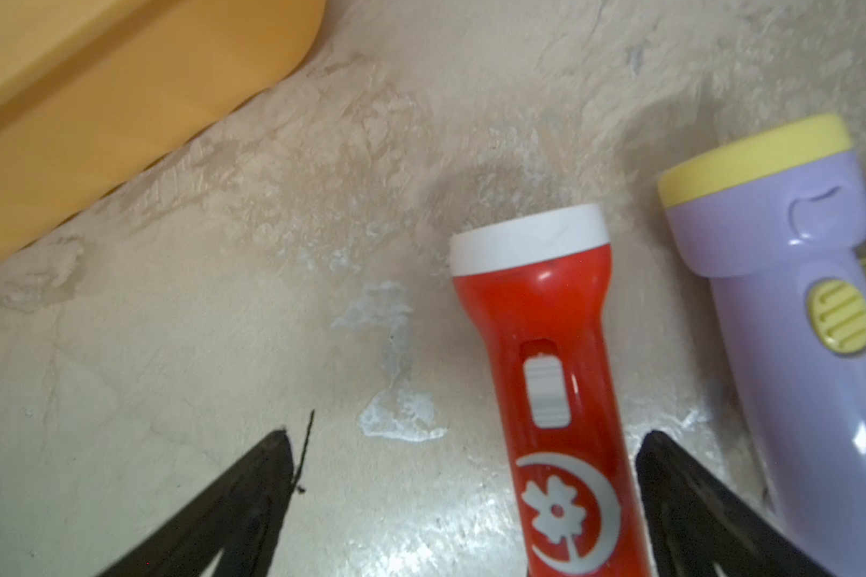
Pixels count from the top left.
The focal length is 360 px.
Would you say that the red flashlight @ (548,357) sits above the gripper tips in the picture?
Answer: yes
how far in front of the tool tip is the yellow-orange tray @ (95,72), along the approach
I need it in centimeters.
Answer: 4.5 centimeters
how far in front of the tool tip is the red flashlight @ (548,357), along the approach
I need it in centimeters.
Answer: 0.7 centimeters
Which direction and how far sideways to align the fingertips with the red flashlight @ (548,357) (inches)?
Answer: 0.8 inches right
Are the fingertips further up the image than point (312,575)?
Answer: yes
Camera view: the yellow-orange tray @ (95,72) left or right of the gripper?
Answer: left
